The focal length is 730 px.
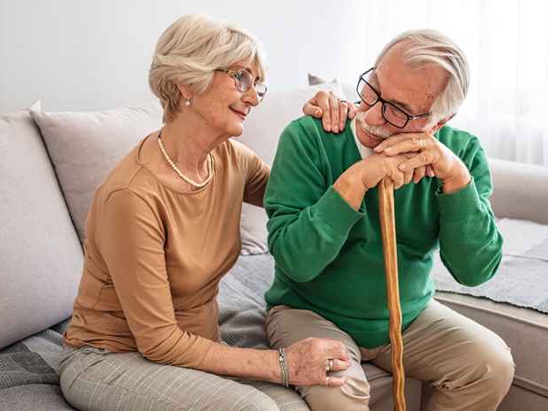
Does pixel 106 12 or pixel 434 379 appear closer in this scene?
pixel 434 379

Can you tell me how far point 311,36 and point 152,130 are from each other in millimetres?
1263

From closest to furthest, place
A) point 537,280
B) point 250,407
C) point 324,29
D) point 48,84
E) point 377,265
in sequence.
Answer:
point 250,407 < point 377,265 < point 537,280 < point 48,84 < point 324,29

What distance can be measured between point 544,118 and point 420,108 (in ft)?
5.57

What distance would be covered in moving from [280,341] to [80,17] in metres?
1.33

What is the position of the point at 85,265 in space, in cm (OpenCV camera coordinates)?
(-39, 12, 150)

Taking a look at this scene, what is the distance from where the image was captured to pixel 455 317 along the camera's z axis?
1.66 meters

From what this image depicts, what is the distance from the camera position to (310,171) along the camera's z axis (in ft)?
5.04

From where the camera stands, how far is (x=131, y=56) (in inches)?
98.5

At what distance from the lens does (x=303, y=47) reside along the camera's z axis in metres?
3.09

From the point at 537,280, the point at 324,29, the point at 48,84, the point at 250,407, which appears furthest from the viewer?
the point at 324,29

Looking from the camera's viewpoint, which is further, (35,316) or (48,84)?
(48,84)

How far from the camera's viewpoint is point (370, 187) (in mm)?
1438

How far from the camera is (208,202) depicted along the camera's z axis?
1.53 m

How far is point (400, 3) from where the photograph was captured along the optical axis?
323 cm

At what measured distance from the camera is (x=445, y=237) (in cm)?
154

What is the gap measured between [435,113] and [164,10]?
1421 millimetres

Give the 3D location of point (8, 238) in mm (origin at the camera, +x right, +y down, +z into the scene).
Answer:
(-610, 77, 1668)

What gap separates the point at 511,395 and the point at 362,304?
56cm

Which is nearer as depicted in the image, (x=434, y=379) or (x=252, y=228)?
(x=434, y=379)

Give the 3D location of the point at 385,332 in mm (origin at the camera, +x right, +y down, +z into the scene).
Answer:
(247, 280, 1610)

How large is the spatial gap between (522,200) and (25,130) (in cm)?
159

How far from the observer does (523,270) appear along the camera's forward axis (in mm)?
2037
